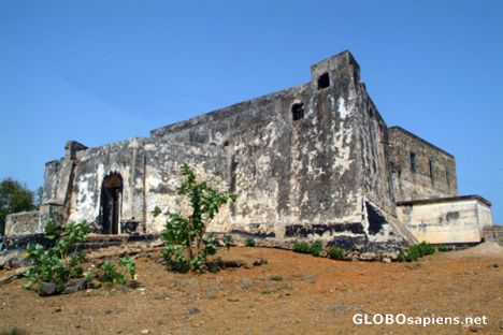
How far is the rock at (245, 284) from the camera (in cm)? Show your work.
Edges: (236, 283), (253, 283)
Physical size ≈ 30.1 cm
Size in pixels = 253 − 236 = 17 px
Focal length ≈ 430 px
Distance from the camera = focal length × physical size ÷ size in pixels = 430 × 30.1 ÷ 17 = 761.4 cm
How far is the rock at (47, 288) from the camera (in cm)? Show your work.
Edges: (36, 289), (57, 289)
Physical size ≈ 34.8 cm
Size in pixels = 57 − 36 = 21 px
Distance from the camera = focal length × physical size ÷ size in pixels = 430 × 34.8 ÷ 21 = 712.6 cm
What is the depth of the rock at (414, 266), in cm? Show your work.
Edges: (406, 267), (421, 265)
Physical size ≈ 36.5 cm
Size in pixels = √((421 − 406)² + (267 − 265)²) = 15 px
Distance from the camera = focal length × physical size ÷ size in pixels = 430 × 36.5 ÷ 15 = 1046.3 cm
